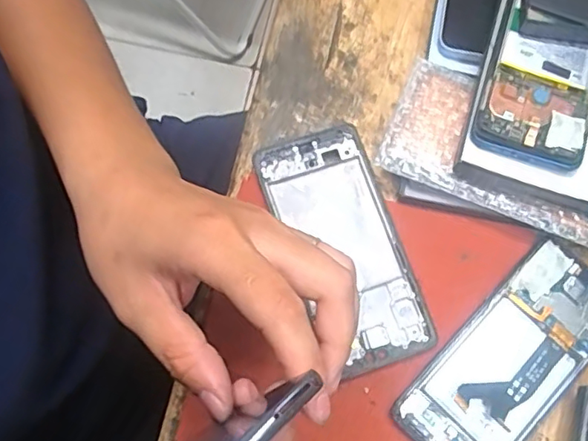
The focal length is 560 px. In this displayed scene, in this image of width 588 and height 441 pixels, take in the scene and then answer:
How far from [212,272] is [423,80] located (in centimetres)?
23.3

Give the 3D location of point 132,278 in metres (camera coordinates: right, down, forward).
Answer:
(-0.070, 0.026, 0.251)

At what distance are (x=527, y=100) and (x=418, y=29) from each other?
0.110m

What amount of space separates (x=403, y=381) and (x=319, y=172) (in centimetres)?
15.0

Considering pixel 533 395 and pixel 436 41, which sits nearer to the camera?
pixel 533 395

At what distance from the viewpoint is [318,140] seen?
0.390 m

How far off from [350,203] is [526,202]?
116mm

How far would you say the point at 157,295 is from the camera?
0.251 meters

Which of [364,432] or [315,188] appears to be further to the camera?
[315,188]

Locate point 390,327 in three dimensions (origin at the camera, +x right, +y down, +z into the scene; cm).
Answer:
(6.3, 6.9, 35.3)

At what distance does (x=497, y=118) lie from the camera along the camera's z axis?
0.358 m

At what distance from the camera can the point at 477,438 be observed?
32.5 centimetres

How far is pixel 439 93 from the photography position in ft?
1.254

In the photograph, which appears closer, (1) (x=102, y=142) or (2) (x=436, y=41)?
(1) (x=102, y=142)

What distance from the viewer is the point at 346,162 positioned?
38.5cm

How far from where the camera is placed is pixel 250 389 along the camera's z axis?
25.7 cm

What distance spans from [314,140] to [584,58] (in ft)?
0.633

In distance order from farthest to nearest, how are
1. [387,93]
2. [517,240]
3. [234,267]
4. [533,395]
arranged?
[387,93] > [517,240] > [533,395] > [234,267]

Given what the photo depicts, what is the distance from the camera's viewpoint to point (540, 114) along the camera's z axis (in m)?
0.359

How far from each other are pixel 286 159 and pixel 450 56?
147 mm

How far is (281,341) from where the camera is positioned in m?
0.219

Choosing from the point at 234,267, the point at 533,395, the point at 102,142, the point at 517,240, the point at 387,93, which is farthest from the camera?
the point at 387,93

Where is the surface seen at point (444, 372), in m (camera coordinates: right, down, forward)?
(0.095, 0.096, 0.337)
